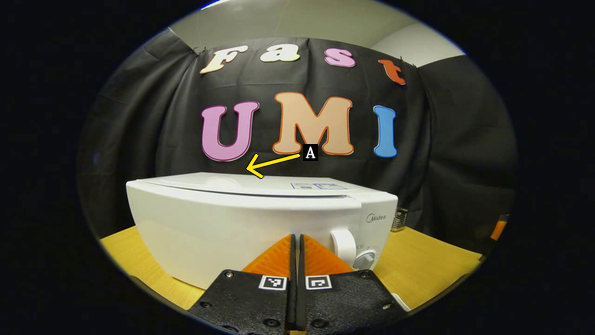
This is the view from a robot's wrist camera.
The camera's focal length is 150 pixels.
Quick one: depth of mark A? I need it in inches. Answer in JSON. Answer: {"value_in": 23.5}
